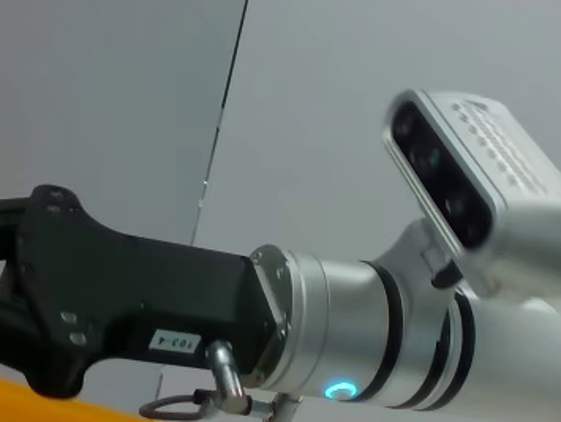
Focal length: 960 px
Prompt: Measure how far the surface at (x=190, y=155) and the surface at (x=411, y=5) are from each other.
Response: 25.0 cm

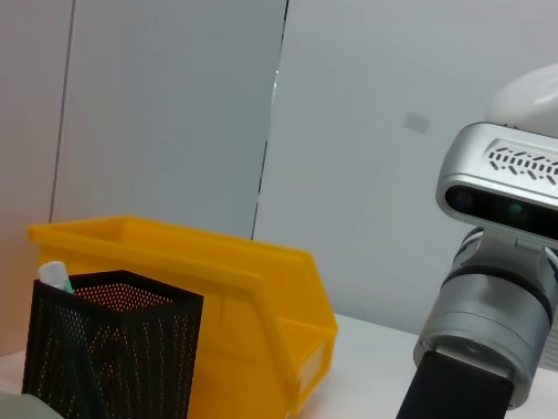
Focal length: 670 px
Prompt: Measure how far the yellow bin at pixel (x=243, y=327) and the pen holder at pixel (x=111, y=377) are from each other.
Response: 11.7 cm

